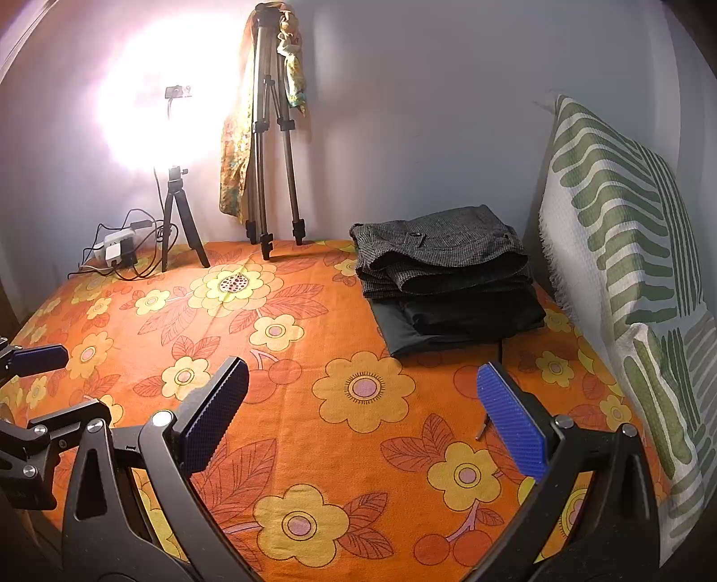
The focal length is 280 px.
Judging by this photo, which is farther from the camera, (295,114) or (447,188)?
(447,188)

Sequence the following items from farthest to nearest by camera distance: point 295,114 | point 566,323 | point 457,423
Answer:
point 295,114 > point 566,323 > point 457,423

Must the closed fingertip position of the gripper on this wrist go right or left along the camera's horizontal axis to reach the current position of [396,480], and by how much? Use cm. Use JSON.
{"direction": "right", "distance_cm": 3.1}

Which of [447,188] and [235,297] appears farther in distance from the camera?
[447,188]

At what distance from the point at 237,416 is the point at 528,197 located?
708mm

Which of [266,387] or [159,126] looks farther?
[159,126]

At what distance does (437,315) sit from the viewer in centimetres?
32.3

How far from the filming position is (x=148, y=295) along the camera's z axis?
1.287 ft

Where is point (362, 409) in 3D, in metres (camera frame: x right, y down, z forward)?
(0.002, 0.125, 0.264)

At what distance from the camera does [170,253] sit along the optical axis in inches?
20.72

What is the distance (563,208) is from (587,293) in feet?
0.58

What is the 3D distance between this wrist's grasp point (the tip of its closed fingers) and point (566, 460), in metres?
0.10

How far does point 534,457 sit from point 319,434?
0.22 meters

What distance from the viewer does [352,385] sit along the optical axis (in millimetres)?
289

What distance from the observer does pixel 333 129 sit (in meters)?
0.47

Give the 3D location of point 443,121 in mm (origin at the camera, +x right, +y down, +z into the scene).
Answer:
(168, -333, 464)

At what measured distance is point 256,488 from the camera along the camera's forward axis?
0.18 metres

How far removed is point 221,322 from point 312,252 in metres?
0.25

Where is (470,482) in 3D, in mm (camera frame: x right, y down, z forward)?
(102, 181, 193)

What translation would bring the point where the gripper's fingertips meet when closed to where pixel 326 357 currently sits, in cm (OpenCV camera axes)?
(-4.1, 4.7, 19.1)

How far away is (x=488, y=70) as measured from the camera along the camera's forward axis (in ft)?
1.28

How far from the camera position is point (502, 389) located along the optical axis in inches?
3.34

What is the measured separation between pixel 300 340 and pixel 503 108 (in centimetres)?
59.7

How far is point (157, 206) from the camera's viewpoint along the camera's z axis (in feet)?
1.64

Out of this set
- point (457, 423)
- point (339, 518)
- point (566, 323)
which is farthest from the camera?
point (566, 323)

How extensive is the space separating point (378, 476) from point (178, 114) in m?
0.64

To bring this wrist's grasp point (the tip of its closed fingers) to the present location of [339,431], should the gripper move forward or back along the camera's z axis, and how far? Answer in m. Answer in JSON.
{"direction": "forward", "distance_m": 0.112}
